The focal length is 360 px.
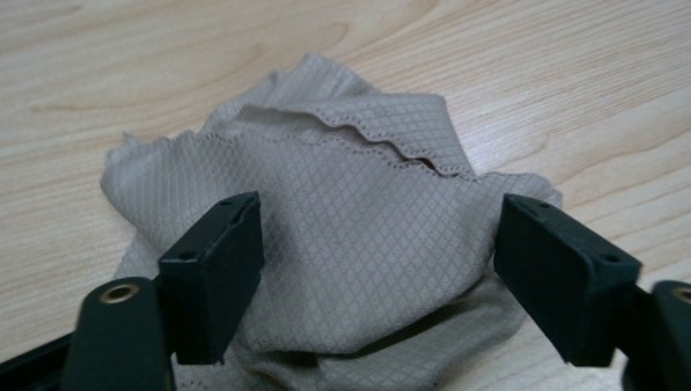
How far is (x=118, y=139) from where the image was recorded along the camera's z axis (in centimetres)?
14.2

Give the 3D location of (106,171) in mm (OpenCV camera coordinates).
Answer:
(-88, -9, 129)

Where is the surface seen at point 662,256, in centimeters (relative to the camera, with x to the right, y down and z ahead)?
(11.3, 2.2, 12.5)

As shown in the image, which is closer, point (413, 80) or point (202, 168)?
point (202, 168)

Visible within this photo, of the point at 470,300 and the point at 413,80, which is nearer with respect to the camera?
the point at 470,300

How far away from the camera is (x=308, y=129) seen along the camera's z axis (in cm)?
12.5

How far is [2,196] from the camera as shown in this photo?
0.13 meters

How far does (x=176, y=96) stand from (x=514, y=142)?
14.3 cm

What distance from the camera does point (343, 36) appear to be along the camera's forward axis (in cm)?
16.8

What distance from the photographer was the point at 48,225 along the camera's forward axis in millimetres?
126

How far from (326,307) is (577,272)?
0.182 ft

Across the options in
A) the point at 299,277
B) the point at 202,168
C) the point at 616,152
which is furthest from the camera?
the point at 616,152

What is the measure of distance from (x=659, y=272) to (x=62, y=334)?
0.20 metres

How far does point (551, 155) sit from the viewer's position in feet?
0.47

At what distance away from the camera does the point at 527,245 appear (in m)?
0.08

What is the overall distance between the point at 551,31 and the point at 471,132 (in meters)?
0.08

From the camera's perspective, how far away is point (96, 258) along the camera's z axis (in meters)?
0.12

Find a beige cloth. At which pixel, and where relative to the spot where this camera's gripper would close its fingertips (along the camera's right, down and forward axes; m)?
(351, 220), offset (-0.008, 0.000, -0.012)
